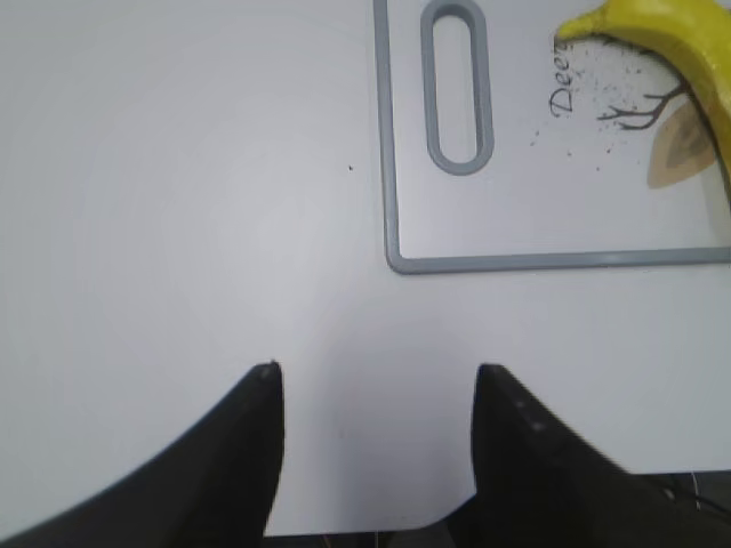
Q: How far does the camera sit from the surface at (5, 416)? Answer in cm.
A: Around 32.2 cm
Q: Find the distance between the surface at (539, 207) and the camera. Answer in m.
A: Around 0.331 m
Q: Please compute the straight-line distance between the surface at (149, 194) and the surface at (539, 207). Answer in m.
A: Around 0.232 m
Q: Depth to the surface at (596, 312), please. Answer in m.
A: Around 0.328 m
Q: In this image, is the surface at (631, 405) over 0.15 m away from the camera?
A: Yep
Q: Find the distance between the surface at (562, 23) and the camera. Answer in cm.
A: Around 34.3 cm
